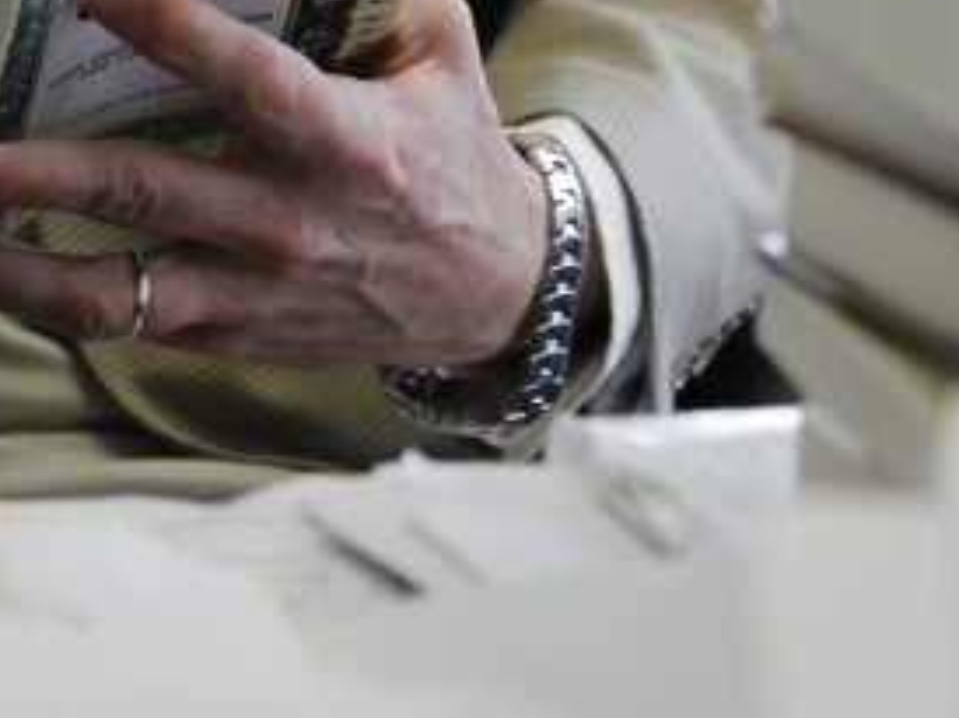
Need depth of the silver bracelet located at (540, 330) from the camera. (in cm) 101.5cm
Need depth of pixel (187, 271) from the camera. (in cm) 97.3cm
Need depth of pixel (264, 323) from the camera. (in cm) 98.5cm
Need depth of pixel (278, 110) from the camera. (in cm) 93.9cm
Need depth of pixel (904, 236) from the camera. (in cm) 70.9cm
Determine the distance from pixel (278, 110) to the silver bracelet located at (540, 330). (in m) 0.110m
